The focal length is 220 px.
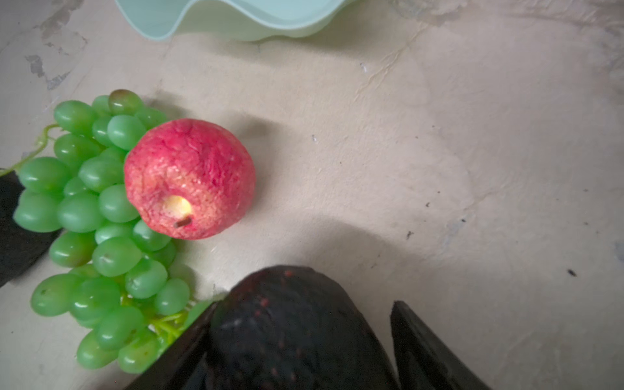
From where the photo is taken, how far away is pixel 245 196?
11.2 centimetres

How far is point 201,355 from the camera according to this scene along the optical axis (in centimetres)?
7.5

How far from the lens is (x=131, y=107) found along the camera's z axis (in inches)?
5.50

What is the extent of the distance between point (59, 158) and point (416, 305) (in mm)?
212

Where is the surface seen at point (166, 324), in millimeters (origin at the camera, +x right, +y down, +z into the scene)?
(-79, 69, 122)

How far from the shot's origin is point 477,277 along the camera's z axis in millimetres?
108

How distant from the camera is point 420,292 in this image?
0.366 feet

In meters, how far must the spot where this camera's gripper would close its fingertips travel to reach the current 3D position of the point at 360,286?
0.04

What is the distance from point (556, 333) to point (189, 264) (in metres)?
0.19

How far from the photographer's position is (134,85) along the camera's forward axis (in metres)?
0.18

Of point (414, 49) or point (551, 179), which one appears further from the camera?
point (414, 49)

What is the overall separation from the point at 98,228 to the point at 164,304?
0.168 feet

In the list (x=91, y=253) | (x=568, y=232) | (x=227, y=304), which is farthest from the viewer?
(x=91, y=253)

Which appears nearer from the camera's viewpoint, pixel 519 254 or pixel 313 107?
pixel 519 254

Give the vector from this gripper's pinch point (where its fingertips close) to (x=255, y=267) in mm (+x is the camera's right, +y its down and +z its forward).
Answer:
(-31, -8, 38)

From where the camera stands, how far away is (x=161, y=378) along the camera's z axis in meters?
0.06

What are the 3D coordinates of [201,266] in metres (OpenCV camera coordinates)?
(-0.069, 0.045, 0.141)

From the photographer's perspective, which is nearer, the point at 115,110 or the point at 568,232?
the point at 568,232

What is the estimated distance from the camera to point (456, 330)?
105 mm

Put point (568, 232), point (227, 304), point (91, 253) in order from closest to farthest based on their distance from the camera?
point (227, 304), point (568, 232), point (91, 253)

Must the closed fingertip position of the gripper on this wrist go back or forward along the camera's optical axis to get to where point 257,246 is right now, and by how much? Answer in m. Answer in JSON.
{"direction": "forward", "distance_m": 0.040}

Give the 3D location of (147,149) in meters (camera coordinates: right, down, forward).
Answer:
(-0.069, -0.017, 0.094)

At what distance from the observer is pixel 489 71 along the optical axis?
0.12m

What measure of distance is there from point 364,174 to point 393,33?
89mm

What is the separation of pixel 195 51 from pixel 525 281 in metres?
0.25

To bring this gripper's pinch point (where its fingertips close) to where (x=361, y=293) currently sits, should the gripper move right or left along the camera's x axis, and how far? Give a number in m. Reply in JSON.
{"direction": "right", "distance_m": 0.029}

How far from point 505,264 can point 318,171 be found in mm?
104
